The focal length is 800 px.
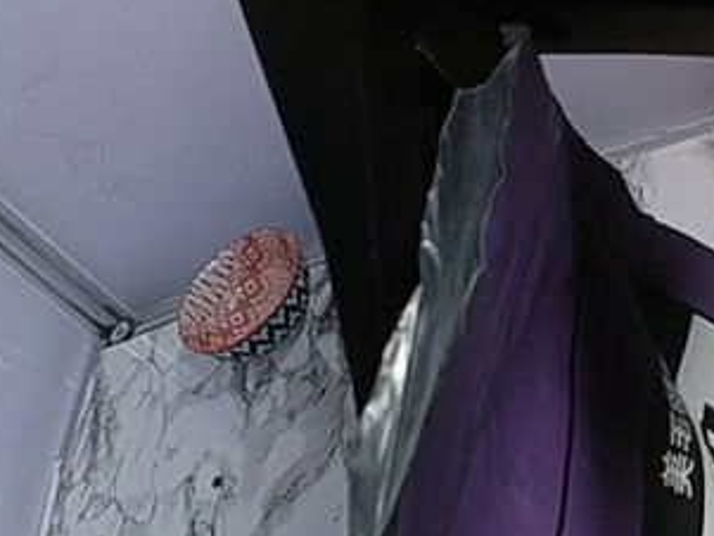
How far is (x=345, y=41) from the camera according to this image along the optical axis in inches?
3.83

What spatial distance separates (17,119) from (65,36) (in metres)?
0.11

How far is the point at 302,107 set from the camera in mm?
101

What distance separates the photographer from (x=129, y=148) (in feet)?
2.26

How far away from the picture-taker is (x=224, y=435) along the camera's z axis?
602 millimetres

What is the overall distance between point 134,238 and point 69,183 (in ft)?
0.28

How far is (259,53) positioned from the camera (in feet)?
0.34

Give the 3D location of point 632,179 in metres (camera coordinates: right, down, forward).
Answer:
(0.191, -0.066, 0.538)

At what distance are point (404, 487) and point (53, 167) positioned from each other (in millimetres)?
699

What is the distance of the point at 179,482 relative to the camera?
59.8cm

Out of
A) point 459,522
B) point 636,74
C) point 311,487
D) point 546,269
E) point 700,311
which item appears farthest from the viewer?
point 636,74

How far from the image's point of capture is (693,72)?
0.55m

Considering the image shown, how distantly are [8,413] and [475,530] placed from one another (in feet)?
2.34

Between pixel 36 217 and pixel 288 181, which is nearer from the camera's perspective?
pixel 288 181

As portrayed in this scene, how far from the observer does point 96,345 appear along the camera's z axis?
2.705ft

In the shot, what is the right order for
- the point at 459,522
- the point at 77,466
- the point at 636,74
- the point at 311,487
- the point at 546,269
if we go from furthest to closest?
the point at 77,466
the point at 636,74
the point at 311,487
the point at 546,269
the point at 459,522

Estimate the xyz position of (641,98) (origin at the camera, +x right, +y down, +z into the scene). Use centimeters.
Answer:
(21.0, -13.2, 57.1)

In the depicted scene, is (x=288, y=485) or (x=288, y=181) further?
(x=288, y=181)

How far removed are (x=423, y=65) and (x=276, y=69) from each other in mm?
20

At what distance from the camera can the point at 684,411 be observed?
0.13 m

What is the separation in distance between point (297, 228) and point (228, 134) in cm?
11.9

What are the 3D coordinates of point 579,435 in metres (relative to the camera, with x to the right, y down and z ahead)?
(0.032, 0.024, 0.111)

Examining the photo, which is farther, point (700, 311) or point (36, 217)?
point (36, 217)
